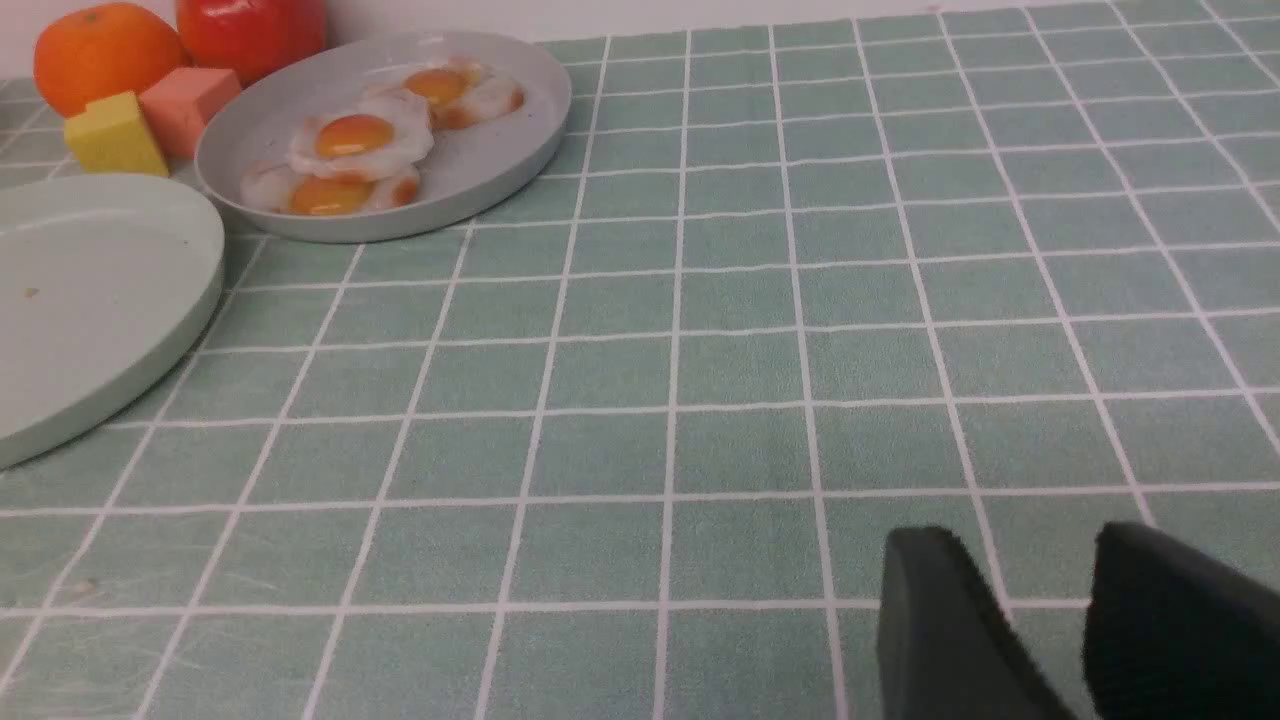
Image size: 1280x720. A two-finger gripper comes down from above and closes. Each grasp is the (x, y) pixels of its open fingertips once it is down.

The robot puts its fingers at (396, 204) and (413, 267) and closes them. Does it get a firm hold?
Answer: Yes

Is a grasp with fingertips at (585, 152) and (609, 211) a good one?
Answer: No

